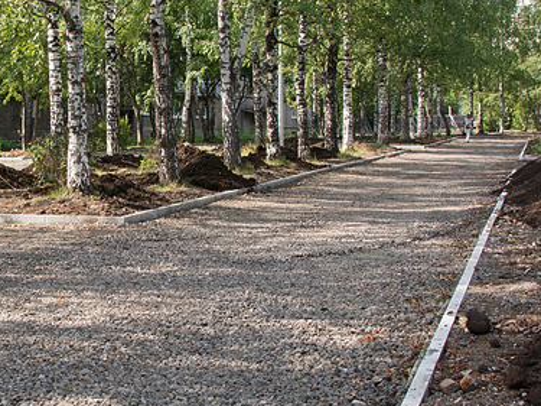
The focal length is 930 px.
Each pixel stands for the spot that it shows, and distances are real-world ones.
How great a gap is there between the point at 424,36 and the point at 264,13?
13.8m

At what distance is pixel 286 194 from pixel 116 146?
9120 mm

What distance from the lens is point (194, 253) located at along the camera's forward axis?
11.3m

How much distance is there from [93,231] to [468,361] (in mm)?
7939

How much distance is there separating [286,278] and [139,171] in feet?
43.5

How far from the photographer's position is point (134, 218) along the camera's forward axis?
46.7 feet

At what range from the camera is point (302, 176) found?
24460mm

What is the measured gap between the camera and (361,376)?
19.7ft

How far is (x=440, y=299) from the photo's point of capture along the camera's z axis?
28.3 ft

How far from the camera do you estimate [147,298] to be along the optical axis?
841 cm

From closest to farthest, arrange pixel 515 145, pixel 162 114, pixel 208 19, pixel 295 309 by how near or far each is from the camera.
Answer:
pixel 295 309 → pixel 162 114 → pixel 208 19 → pixel 515 145

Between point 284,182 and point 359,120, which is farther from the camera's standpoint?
point 359,120

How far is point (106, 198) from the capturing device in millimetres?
15386

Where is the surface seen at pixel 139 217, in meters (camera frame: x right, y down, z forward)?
(-2.06, 0.22, 14.41)

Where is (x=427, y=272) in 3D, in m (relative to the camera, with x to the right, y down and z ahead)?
(1.62, 0.74, 10.21)

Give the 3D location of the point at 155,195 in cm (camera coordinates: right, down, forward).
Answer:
(-214, -13, 1710)

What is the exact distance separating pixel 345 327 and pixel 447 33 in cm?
3326

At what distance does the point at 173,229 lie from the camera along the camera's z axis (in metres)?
13.7

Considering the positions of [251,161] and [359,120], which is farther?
[359,120]

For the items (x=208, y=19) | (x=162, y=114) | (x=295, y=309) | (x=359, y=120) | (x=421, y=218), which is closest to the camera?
(x=295, y=309)

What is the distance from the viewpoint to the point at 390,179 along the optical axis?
25.9m

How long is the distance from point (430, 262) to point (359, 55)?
112ft

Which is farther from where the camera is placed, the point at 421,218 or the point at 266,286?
the point at 421,218
